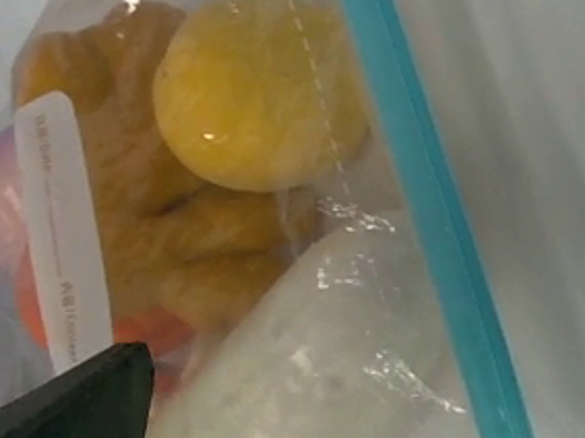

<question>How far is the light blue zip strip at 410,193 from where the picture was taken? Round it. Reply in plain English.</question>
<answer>Looking through the camera, the light blue zip strip at 410,193 is about 21 cm away.</answer>
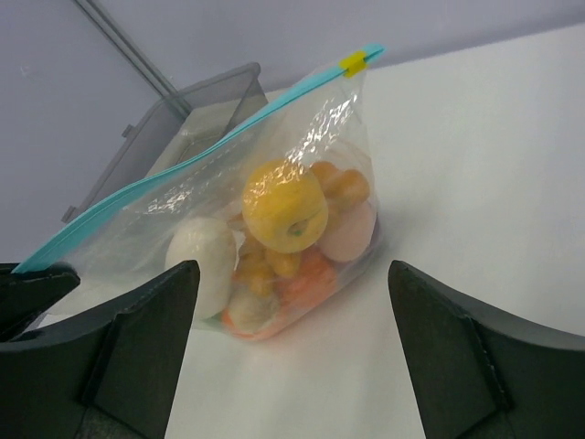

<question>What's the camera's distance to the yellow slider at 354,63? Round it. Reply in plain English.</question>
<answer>Along the camera's viewing axis, the yellow slider at 354,63 is 20 cm out.</answer>
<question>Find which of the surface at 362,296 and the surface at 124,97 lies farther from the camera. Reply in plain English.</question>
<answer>Of the two, the surface at 362,296 and the surface at 124,97, the farther is the surface at 124,97.</answer>
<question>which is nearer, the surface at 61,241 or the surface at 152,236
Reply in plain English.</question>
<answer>Between the surface at 61,241 and the surface at 152,236, the one more in the foreground is the surface at 61,241.</answer>
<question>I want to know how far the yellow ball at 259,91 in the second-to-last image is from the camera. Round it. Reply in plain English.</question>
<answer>The yellow ball at 259,91 in the second-to-last image lies at roughly 23 cm from the camera.</answer>
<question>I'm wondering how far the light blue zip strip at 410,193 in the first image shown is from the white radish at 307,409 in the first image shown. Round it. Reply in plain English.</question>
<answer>The distance from the white radish at 307,409 in the first image shown to the light blue zip strip at 410,193 in the first image shown is 6 cm.</answer>
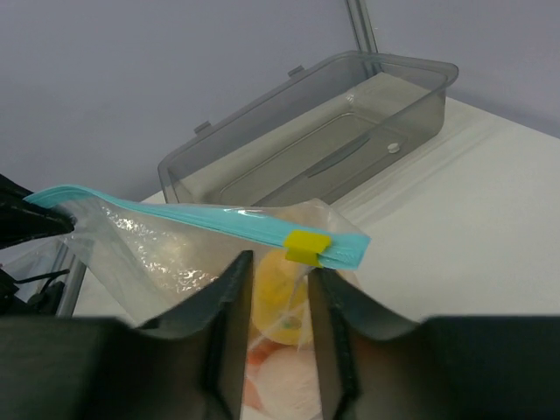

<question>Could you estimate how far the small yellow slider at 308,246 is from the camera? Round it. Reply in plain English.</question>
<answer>Measured from the camera, the small yellow slider at 308,246 is 13 cm away.</answer>
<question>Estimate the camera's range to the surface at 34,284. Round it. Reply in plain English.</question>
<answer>In this image, the depth of the surface at 34,284 is roughly 64 cm.</answer>
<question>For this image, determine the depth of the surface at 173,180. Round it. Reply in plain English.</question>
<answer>From the lens, the surface at 173,180 is about 57 cm away.</answer>
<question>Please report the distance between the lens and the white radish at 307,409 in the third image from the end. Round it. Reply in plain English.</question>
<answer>By my estimate, the white radish at 307,409 in the third image from the end is 22 cm from the camera.</answer>
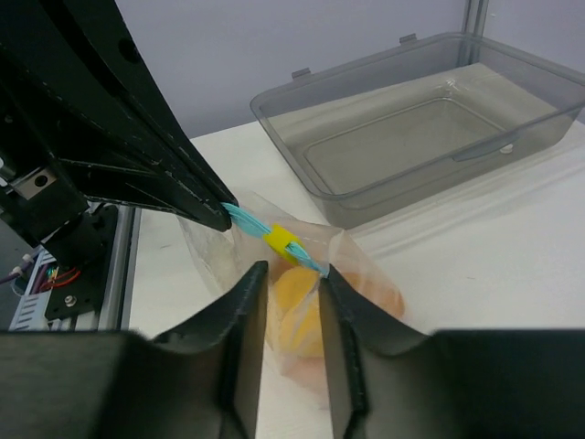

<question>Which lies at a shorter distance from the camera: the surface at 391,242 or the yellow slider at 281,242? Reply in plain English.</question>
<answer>Out of the surface at 391,242 and the yellow slider at 281,242, closest to the camera is the yellow slider at 281,242.</answer>
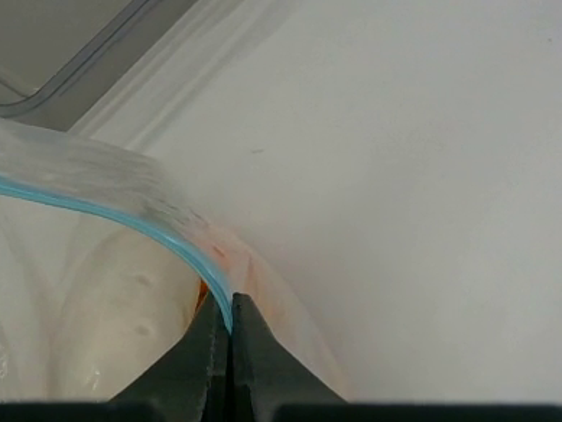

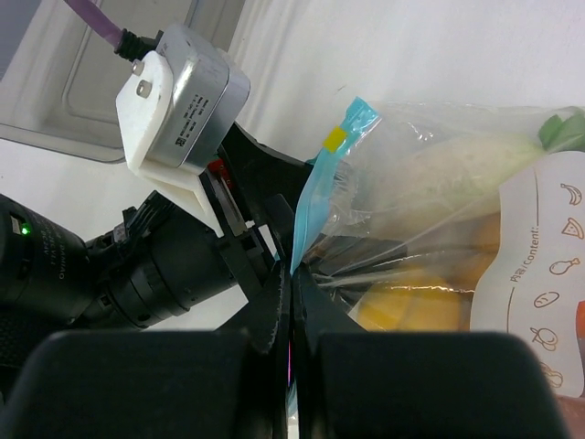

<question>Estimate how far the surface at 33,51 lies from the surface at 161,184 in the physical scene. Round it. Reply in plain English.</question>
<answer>As the crow flies, the surface at 161,184 to the surface at 33,51 is 47 cm.</answer>
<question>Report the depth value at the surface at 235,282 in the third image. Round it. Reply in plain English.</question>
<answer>In camera coordinates, the surface at 235,282 in the third image has a depth of 10 cm.</answer>
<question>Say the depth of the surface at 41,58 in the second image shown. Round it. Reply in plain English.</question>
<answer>The distance between the lens and the surface at 41,58 in the second image shown is 67 cm.</answer>
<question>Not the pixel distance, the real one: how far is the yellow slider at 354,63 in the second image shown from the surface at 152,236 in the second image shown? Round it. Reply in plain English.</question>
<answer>distance from the yellow slider at 354,63 in the second image shown to the surface at 152,236 in the second image shown is roughly 17 cm</answer>
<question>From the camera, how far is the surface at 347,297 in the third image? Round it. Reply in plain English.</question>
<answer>The depth of the surface at 347,297 in the third image is 9 cm.</answer>
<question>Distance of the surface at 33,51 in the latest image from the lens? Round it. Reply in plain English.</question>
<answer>The camera is separated from the surface at 33,51 in the latest image by 45 cm.</answer>
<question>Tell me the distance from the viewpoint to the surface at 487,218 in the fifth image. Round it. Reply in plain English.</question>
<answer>The camera sees the surface at 487,218 in the fifth image at a depth of 43 cm.</answer>
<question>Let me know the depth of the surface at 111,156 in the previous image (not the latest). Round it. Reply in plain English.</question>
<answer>The surface at 111,156 in the previous image (not the latest) sits 42 cm from the camera.</answer>
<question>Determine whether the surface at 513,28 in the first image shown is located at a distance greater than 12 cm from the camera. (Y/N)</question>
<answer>Y</answer>
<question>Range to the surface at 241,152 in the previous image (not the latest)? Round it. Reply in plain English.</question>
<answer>The distance between the lens and the surface at 241,152 in the previous image (not the latest) is 44 cm.</answer>
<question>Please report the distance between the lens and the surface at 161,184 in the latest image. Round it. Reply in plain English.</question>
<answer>Relative to the camera, the surface at 161,184 in the latest image sits at a depth of 14 cm.</answer>
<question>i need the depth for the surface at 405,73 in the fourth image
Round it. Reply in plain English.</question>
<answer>The depth of the surface at 405,73 in the fourth image is 66 cm.</answer>
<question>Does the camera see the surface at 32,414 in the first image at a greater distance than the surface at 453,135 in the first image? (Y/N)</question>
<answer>N</answer>
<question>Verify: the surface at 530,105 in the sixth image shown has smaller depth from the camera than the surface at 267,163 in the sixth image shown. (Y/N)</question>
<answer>N</answer>
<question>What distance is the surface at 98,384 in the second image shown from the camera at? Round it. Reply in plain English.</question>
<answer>Seen from the camera, the surface at 98,384 in the second image shown lies at a depth of 8 cm.</answer>
